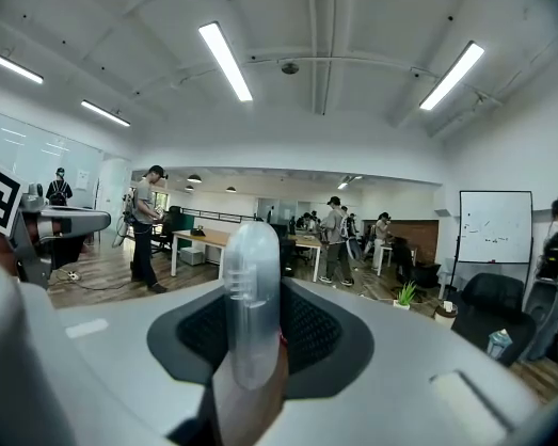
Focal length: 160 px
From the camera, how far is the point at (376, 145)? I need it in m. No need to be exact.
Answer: about 2.62 metres
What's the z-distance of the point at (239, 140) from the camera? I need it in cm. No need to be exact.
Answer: about 299 centimetres
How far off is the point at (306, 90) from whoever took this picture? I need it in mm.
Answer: about 2291 millimetres
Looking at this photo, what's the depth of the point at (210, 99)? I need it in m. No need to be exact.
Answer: about 2.69 metres
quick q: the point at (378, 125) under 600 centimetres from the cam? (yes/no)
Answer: yes
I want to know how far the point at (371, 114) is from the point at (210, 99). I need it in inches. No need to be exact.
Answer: about 134 inches
